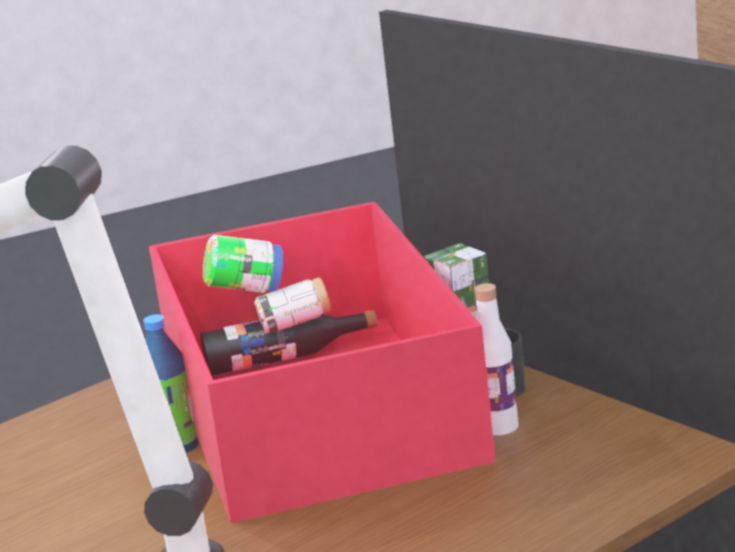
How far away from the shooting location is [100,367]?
4.74 m

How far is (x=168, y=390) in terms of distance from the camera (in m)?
2.58

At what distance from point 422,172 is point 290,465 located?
37.07 inches

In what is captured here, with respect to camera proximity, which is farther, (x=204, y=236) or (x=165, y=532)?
(x=204, y=236)

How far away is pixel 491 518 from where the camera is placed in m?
2.34

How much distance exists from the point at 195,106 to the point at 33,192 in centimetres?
394.4

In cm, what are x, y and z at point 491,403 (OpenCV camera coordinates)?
(18.8, 19.2, 254.6)

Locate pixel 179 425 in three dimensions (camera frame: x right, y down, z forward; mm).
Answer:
(-290, 231, 2610)

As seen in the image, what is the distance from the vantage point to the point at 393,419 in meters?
2.42

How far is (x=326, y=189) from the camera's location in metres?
5.95

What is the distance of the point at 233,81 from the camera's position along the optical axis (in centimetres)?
599.7

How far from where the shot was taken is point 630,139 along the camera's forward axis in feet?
8.98

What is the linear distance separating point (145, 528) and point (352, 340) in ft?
2.13

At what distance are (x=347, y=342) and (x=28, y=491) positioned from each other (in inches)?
25.33

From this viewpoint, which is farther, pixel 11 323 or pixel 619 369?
pixel 11 323

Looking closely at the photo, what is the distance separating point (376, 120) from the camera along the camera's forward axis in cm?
625.5
